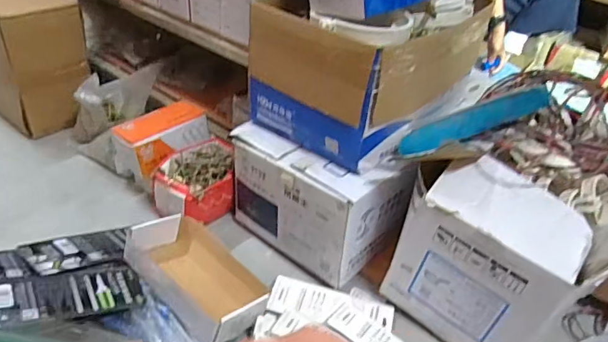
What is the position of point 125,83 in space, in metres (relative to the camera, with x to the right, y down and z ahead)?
(-0.433, -0.213, 1.162)

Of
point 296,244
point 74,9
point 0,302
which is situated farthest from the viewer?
point 74,9

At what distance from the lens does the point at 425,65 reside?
0.831 metres

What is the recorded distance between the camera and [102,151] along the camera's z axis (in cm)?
114.1

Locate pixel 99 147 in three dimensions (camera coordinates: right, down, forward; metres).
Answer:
(-0.493, -0.056, 1.158)

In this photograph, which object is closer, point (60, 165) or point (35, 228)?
point (35, 228)

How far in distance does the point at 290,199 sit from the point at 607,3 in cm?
132.6

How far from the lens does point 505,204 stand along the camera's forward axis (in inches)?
28.10

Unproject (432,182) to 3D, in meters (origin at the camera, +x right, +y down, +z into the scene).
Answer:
(0.201, 0.018, 0.735)

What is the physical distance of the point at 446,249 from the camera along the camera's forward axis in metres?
0.749

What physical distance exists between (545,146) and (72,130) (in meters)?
1.107

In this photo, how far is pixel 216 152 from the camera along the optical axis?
3.338 ft

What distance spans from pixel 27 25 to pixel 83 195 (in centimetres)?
39.7

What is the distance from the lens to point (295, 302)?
2.881ft

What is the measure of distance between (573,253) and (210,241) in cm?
62.6

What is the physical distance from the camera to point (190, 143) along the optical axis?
1.046m

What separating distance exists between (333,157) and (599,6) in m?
1.251

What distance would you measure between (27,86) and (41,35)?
0.430ft

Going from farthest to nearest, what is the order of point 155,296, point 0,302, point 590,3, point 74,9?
point 590,3, point 74,9, point 155,296, point 0,302

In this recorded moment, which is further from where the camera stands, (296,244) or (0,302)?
(296,244)

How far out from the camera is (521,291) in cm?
69.9

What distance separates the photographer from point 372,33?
739 millimetres

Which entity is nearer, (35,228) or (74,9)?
(35,228)
